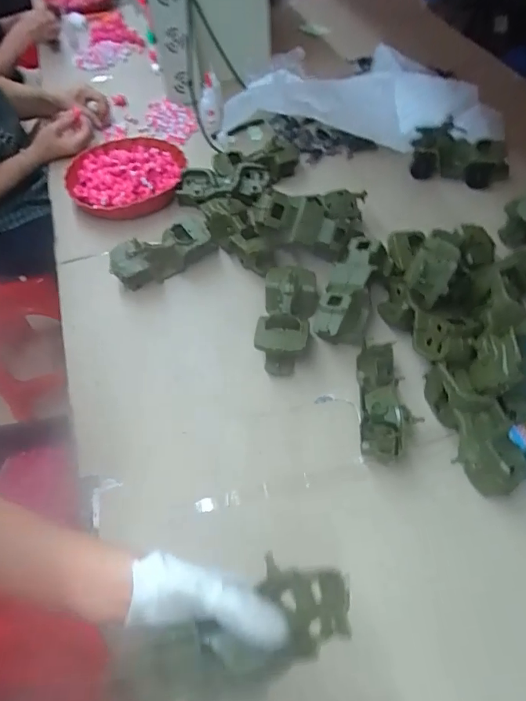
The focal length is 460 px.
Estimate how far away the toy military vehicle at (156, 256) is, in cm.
81.9
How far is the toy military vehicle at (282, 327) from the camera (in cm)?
71.7
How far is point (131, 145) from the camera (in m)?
0.942
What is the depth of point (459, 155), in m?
0.891
